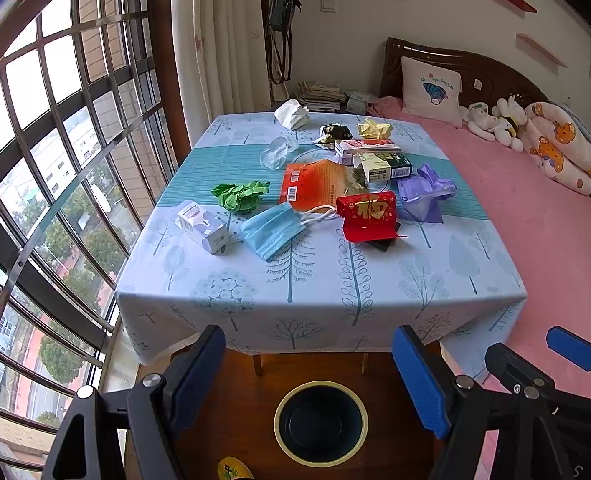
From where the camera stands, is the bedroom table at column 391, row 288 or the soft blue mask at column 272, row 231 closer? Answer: The bedroom table.
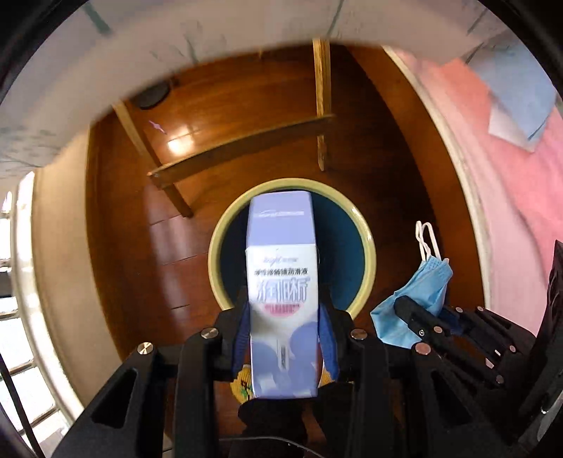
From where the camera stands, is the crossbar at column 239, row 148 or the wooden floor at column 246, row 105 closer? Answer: The crossbar.
